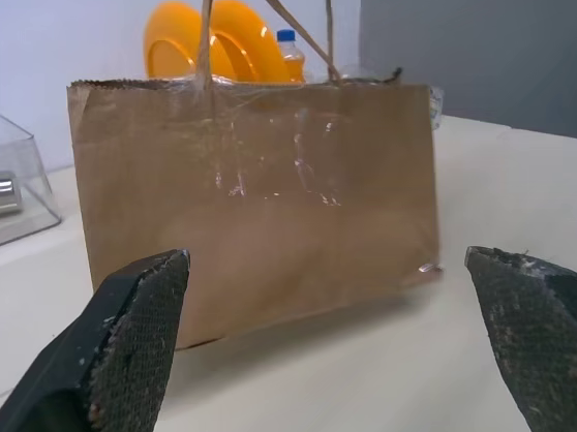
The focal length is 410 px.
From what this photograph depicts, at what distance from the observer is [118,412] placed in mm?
63

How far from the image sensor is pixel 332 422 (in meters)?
0.21

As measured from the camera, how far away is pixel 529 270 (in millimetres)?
77

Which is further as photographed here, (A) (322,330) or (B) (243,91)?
(A) (322,330)

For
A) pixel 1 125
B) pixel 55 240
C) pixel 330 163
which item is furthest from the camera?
pixel 1 125

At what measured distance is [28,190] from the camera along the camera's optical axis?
1.481ft

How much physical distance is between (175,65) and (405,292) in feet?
1.14

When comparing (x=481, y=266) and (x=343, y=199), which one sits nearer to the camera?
(x=481, y=266)

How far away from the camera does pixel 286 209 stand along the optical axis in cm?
22.3

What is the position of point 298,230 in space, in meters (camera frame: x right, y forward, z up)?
(0.006, 0.227, -0.009)

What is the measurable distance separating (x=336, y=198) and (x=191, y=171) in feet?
0.27

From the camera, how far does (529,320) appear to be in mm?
75

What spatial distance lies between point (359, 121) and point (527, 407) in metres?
0.18

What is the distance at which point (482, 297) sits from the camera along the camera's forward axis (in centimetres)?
9.5

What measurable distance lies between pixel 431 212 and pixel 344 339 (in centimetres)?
10.0

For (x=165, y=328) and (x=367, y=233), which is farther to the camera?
(x=367, y=233)

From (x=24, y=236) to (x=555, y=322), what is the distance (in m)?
0.47

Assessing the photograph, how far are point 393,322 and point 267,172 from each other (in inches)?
5.36

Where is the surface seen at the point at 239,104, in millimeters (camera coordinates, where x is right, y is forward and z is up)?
(-25, 208, 57)

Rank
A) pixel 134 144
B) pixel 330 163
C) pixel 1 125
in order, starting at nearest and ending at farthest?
1. pixel 134 144
2. pixel 330 163
3. pixel 1 125

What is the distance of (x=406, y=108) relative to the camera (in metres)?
0.24

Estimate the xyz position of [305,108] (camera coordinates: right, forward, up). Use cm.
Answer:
(0.9, 22.1, 5.9)

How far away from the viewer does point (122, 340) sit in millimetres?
65
